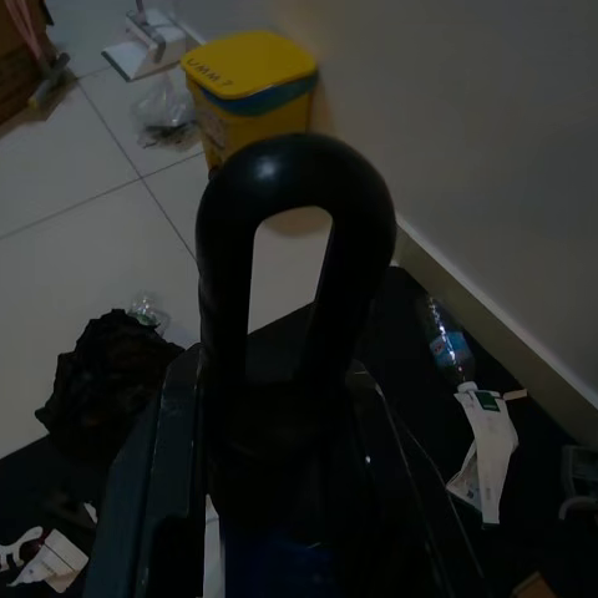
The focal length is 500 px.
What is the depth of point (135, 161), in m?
1.15
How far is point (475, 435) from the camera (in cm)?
65.3
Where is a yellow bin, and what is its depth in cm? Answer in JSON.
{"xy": [252, 80], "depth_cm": 84.1}
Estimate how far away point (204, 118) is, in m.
0.96
